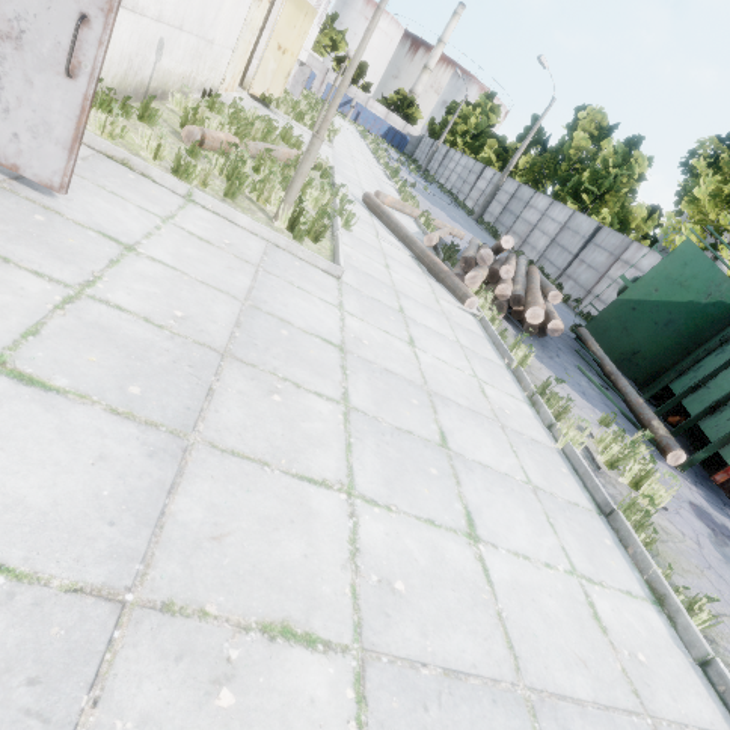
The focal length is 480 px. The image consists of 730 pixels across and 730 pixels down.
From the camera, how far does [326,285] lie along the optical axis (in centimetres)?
605

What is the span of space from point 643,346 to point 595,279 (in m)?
10.8

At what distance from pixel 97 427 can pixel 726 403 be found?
10.2 metres

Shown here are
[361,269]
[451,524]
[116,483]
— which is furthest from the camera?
[361,269]

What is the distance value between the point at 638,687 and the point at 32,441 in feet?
12.2

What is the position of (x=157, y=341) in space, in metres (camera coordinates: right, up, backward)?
(-1.38, 0.15, -3.32)

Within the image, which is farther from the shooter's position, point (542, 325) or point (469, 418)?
point (542, 325)

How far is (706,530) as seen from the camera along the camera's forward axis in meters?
6.16

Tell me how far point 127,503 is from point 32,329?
1.28 metres

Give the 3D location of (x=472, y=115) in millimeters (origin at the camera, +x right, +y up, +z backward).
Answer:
(12642, 28882, -56246)

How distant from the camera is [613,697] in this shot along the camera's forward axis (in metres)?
2.74

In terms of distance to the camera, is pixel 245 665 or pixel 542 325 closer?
pixel 245 665

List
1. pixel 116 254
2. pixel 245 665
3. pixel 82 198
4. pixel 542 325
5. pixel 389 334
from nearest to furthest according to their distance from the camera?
pixel 245 665 < pixel 116 254 < pixel 82 198 < pixel 389 334 < pixel 542 325

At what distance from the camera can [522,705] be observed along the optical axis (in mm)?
2371

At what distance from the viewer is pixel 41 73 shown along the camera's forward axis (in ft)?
12.1

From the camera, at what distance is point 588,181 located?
28223 millimetres

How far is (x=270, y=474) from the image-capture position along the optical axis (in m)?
2.82

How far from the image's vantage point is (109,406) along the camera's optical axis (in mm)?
2630

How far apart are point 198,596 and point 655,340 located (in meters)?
13.3

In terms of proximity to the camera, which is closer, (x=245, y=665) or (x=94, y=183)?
(x=245, y=665)

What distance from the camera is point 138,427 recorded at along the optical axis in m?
2.61

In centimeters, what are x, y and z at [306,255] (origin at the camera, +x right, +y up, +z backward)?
(-73, 141, -634)

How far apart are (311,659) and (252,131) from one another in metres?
9.54
